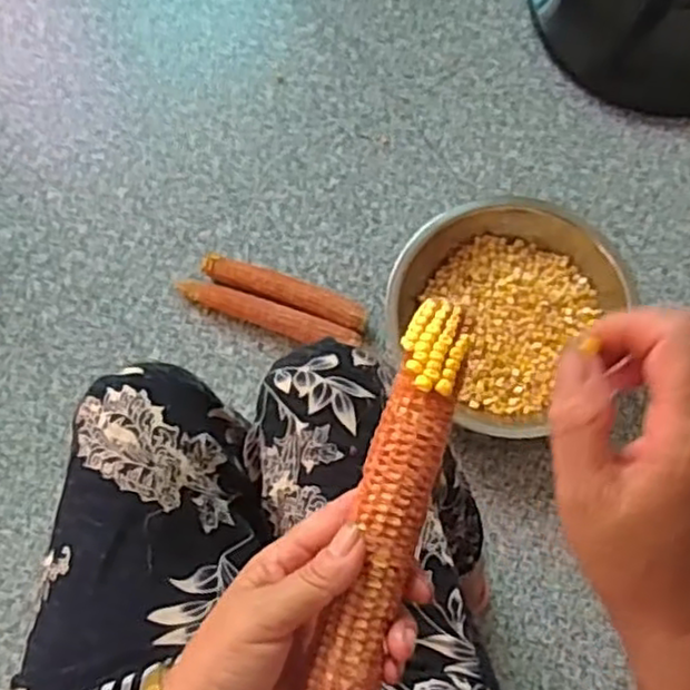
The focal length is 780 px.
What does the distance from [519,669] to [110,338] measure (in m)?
0.614

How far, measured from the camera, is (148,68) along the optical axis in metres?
1.072

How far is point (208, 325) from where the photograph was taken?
0.958 m

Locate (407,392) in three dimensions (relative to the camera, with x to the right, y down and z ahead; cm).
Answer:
(2.7, 2.2, 33.9)

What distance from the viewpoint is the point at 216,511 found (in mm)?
533

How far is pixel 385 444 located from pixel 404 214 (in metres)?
0.705

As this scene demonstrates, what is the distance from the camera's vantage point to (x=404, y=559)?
1.067 feet

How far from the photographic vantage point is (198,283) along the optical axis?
0.960m

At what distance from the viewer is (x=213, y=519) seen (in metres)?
0.529

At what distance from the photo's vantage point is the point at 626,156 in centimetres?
103.8

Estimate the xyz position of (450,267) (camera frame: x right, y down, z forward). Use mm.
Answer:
(127, -89, 962)

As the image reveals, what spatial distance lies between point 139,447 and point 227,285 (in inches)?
17.85

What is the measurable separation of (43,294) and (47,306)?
17 mm

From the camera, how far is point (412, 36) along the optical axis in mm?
1091

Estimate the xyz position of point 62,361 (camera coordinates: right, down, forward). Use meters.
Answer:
(-0.345, 0.024, 0.944)

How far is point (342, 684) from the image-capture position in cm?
30.8
